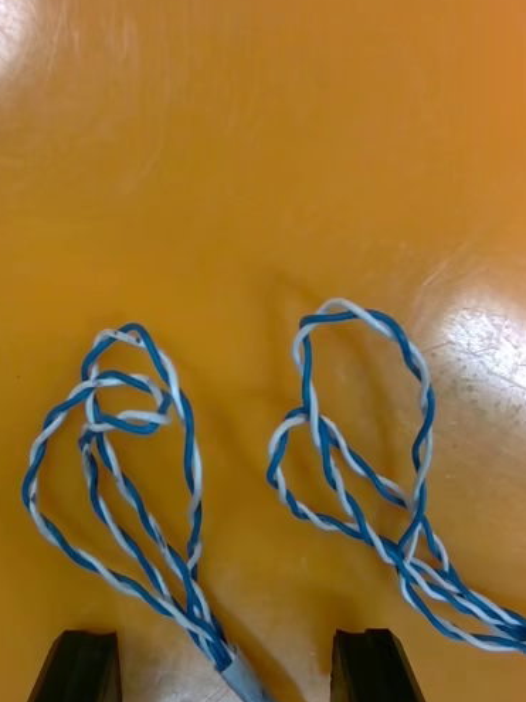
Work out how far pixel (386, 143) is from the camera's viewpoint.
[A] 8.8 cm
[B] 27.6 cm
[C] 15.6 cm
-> [A]
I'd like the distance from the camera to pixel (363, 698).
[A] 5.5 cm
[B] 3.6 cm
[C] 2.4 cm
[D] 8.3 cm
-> [D]
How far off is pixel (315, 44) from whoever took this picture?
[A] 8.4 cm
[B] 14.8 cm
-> [A]
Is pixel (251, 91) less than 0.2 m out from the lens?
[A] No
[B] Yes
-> [B]
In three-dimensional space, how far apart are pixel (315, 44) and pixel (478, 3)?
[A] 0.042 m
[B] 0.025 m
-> [B]
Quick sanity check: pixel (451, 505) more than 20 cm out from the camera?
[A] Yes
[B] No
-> [B]
